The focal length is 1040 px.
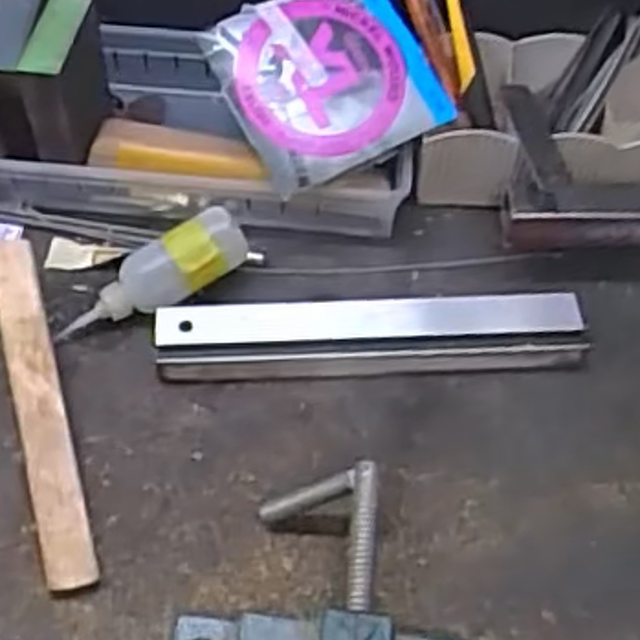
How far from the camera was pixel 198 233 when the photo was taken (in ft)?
1.870

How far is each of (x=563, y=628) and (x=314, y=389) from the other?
0.556 ft

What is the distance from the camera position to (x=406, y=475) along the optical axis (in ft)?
1.790

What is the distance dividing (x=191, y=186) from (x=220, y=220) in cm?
3.6

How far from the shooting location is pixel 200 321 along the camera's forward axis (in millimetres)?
572

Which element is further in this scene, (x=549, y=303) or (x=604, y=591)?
(x=549, y=303)

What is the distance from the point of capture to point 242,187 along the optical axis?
594 millimetres

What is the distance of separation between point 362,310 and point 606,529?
16.4cm

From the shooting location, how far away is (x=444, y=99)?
59.9 centimetres

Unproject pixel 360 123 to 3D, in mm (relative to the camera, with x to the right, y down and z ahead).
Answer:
(22, -109, 582)

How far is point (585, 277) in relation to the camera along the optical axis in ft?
2.013

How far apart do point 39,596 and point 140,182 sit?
24.2 centimetres

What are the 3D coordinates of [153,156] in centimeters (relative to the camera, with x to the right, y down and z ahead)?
(-9.8, -9.6, 60.4)

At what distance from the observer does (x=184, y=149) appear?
61.2cm

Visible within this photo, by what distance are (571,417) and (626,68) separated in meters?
0.224

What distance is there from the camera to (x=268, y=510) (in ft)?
1.727

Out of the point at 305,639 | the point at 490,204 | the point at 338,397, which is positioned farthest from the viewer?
the point at 490,204

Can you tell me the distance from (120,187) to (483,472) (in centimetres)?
26.4

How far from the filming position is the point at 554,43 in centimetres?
63.1

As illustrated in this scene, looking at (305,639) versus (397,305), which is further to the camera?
(397,305)

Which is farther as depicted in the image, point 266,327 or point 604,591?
point 266,327

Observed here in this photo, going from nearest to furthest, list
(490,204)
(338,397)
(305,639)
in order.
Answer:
(305,639) → (338,397) → (490,204)

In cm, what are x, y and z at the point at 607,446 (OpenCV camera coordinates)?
(14.6, 6.5, 56.0)
